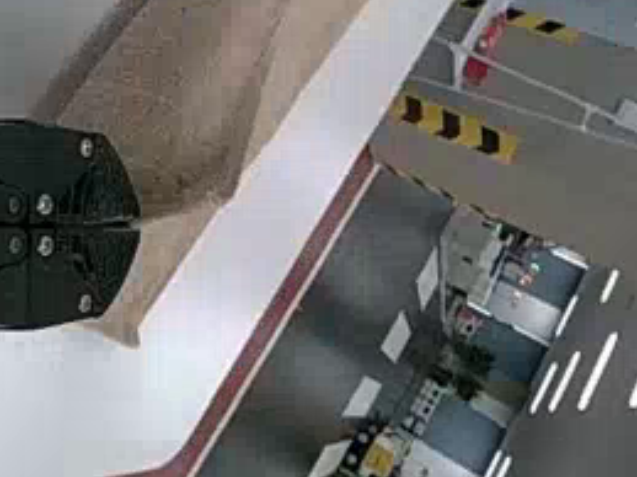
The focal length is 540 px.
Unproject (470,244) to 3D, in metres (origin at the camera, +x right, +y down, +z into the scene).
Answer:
(2.039, 0.076, 7.146)

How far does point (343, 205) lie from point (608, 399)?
18.223 ft

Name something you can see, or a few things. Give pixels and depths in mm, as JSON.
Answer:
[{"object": "towel", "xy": [168, 114], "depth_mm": 376}]

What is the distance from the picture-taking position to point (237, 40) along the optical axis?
1.274ft

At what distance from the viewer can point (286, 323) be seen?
11.099 ft

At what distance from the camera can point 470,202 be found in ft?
9.810

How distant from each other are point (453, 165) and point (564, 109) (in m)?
0.583

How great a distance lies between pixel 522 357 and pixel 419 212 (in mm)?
11038

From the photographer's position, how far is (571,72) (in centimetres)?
232.1

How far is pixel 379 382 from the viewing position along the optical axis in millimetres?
7950

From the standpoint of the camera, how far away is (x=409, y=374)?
11013mm

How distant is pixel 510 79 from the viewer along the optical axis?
2356 millimetres

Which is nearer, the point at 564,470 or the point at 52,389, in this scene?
the point at 52,389

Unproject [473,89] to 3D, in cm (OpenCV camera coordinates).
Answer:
(68.9, -66.3, 235.0)

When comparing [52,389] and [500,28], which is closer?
[52,389]

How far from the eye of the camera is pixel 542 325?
46.322ft

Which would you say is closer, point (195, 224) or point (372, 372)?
point (195, 224)

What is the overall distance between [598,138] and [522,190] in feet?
1.380
